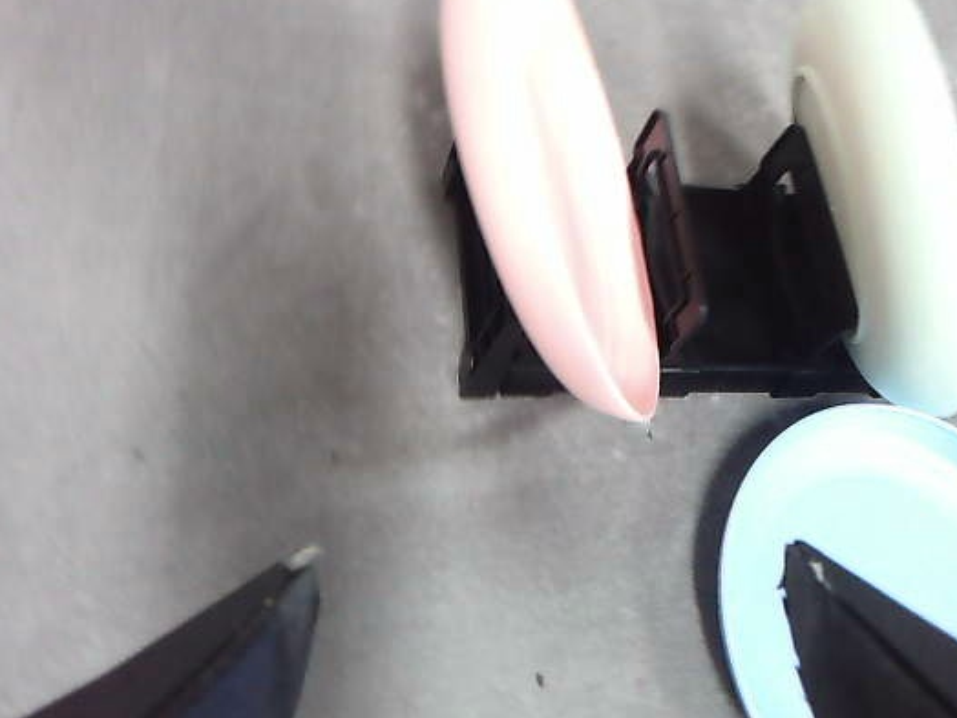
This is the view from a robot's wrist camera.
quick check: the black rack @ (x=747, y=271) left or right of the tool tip Right.
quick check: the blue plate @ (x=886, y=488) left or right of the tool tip Right.
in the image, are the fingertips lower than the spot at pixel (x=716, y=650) No.
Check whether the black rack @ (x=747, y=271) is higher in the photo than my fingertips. Yes.
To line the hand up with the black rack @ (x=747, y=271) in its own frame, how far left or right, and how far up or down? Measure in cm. Right 10 cm, then down 3 cm.
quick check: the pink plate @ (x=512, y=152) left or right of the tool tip Left.
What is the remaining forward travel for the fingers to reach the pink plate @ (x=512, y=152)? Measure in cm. 15 cm.
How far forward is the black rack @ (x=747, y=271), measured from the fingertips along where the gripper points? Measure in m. 0.32 m.
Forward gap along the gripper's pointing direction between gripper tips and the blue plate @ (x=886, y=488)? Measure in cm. 27 cm.
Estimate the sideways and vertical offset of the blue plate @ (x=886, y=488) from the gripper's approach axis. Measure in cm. Right 17 cm, then down 13 cm.
